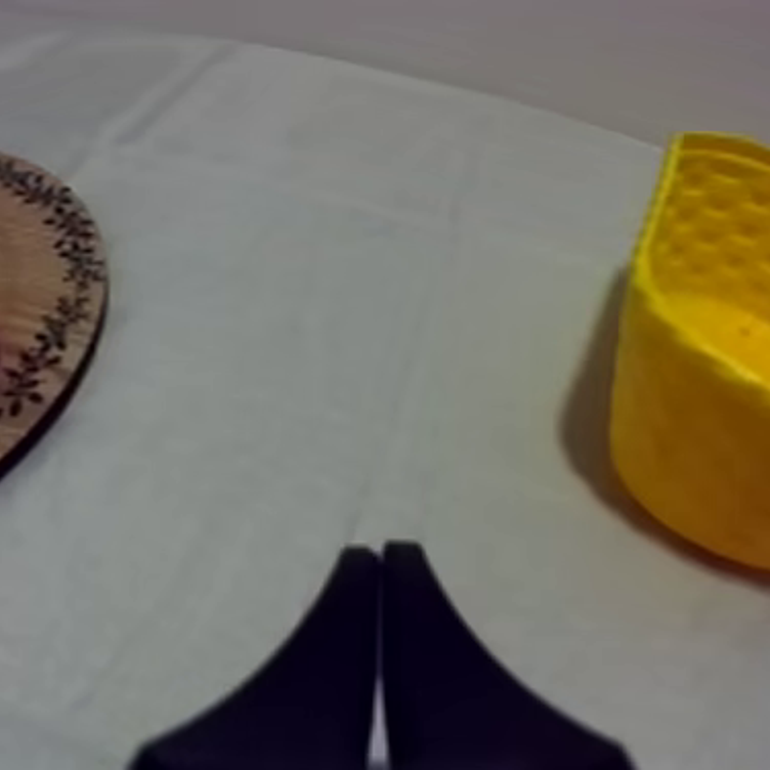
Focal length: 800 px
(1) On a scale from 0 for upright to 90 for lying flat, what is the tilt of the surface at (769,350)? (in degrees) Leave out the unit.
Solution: 80
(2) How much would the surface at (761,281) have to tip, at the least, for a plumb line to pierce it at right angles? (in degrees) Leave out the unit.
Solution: 82
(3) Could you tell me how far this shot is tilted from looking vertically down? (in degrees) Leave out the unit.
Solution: 44
